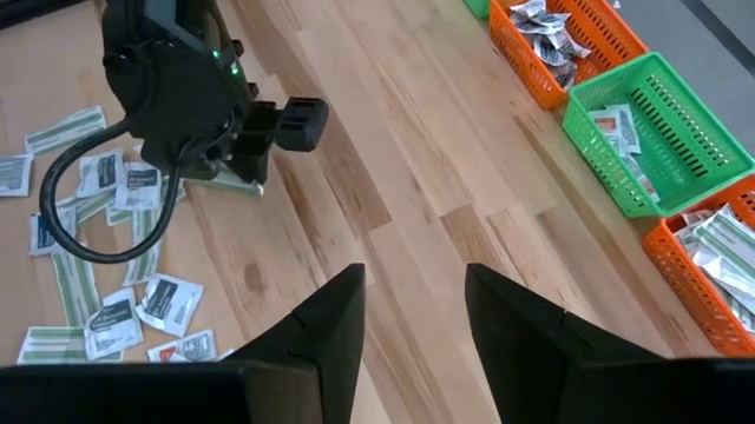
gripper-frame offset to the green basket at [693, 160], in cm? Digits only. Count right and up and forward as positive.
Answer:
(+31.4, -3.4, +29.7)
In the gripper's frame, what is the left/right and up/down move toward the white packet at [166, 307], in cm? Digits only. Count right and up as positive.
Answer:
(-22.4, -16.3)
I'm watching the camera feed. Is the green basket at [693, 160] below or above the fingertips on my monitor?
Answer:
Above
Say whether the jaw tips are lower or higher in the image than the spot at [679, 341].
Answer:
Higher
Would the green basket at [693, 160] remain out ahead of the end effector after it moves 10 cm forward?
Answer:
Yes
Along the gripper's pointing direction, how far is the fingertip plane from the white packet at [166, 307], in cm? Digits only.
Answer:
21.7
